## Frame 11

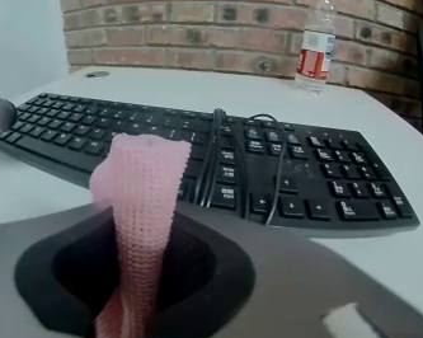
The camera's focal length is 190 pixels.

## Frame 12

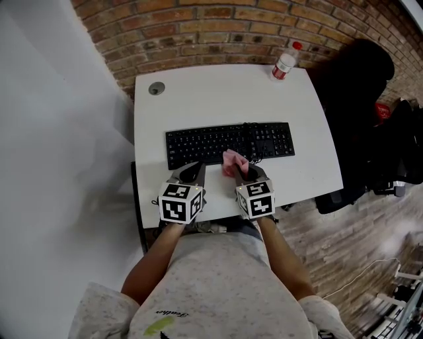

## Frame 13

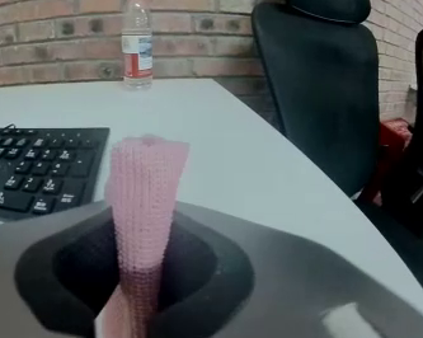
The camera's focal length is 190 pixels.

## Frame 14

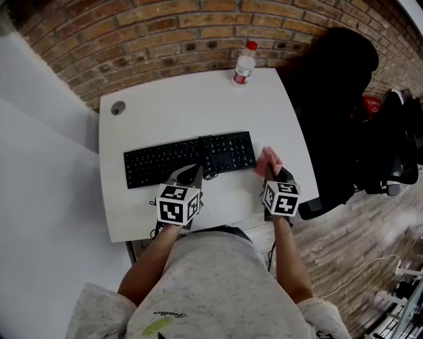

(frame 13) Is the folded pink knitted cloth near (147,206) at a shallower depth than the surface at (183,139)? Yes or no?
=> yes
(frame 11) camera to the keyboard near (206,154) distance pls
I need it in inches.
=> About 6.1 inches from the camera.
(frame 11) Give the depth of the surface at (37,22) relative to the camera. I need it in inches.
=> Approximately 10.8 inches.
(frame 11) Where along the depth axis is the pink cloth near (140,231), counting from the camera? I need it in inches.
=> It's roughly 3.1 inches from the lens.
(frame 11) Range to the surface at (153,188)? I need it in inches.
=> 2.9 inches.
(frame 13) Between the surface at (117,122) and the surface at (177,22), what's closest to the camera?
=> The surface at (117,122) is closer to the camera.
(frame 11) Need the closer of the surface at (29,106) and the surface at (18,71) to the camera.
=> The nearer one is the surface at (29,106).
